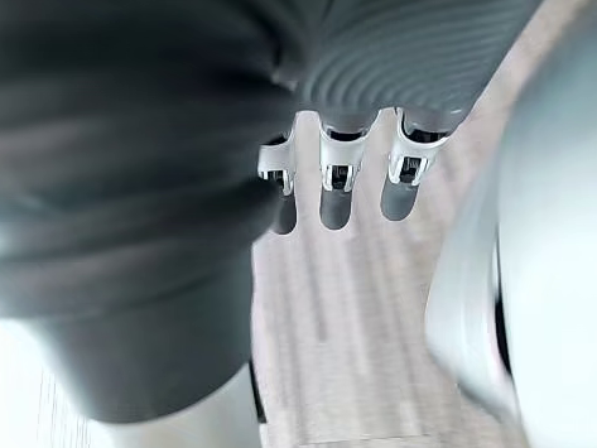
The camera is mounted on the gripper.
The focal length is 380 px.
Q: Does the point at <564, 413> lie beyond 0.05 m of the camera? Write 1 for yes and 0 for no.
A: 1
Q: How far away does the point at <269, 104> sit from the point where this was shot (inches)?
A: 2.5 in
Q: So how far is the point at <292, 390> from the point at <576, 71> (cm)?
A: 58.3 cm
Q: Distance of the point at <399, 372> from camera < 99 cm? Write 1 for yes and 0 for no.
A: 1
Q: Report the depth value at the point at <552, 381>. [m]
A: 0.111 m
